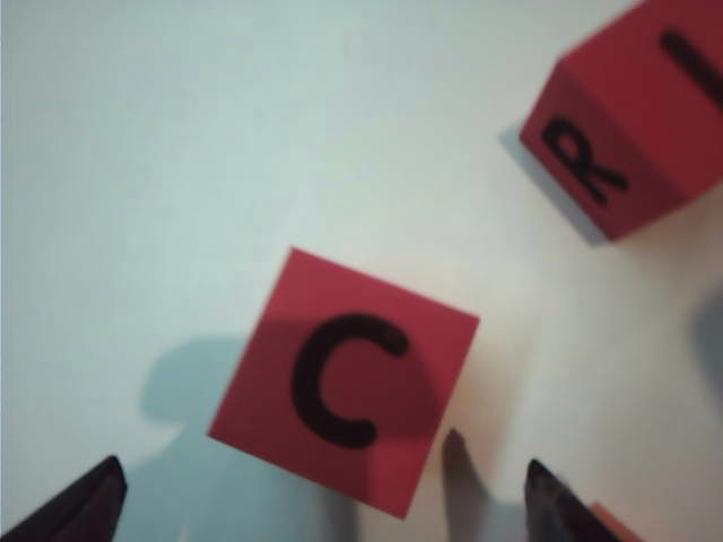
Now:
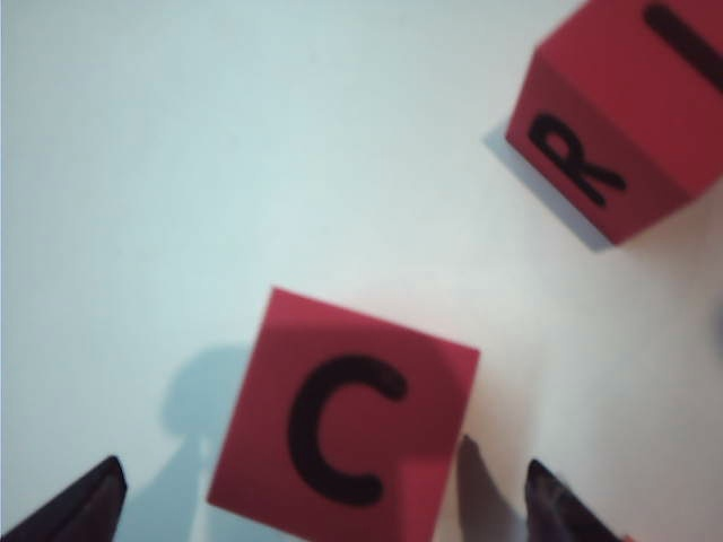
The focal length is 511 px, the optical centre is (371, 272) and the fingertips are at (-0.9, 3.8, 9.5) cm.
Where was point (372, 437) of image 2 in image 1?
[370, 388]
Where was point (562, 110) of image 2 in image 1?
[576, 115]
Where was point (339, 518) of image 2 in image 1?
[333, 458]
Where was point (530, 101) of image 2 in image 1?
[547, 105]
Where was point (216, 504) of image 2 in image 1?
[217, 438]
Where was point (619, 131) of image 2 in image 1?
[627, 136]
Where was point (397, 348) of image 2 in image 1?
[402, 310]
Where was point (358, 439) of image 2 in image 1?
[357, 389]
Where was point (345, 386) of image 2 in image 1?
[350, 341]
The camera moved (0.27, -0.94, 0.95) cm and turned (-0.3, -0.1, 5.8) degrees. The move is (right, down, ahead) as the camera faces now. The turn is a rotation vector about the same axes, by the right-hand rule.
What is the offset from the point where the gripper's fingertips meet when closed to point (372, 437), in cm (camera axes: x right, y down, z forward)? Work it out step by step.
Same point in image 1: (370, 388)
Lens distortion: small
Without the rotation = (370, 388) rotated by (0.3, 0.1, -5.8) degrees = (382, 385)
Parallax in y = 385 − 437 = -52 px
Pixels from centre = 385 − 272 = 113 px
Depth = (focal length × move down − pixels from centre × move ahead) ÷ parallax = (511 × (-0.94) − 113 × 0.95) ÷ (-52) = (-480.34 − 107.35) ÷ (-52) = -587.69 ÷ (-52) = 11.3 cm
Right of the camera = (x − centre x) × depth ÷ focal length = (372 − 371) × 11.3 ÷ 511 = 0.0 cm
Down from the camera = (y − centre y) × depth ÷ focal length = (437 − 272) × 11.3 ÷ 511 = 3.6 cm
Offset = (right, down, depth) − fingertips = (0.0, 3.6, 11.3) − (-0.9, 3.8, 9.5) = (0.9, -0.2, 1.8) cm
Would closing now pinch that exact spot? no
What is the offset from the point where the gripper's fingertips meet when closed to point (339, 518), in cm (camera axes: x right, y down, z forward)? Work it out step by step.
Same point in image 1: (333, 458)
Lens distortion: small
Without the rotation = (333, 458) rotated by (0.3, 0.1, -5.8) degrees = (353, 458)
Parallax in y = 458 − 518 = -60 px
Pixels from centre = 458 − 272 = 186 px
Depth = (focal length × move down − pixels from centre × move ahead) ÷ parallax = (511 × (-0.94) − 186 × 0.95) ÷ (-60) = (-480.34 − 176.7) ÷ (-60) = -657.04 ÷ (-60) = 11.0 cm
Right of the camera = (x − centre x) × depth ÷ focal length = (339 − 371) × 11.0 ÷ 511 = -0.7 cm
Down from the camera = (y − centre y) × depth ÷ focal length = (518 − 272) × 11.0 ÷ 511 = 5.3 cm
Offset = (right, down, depth) − fingertips = (-0.7, 5.3, 11.0) − (-0.9, 3.8, 9.5) = (0.2, 1.5, 1.5) cm
Would closing now pinch that exact spot? no
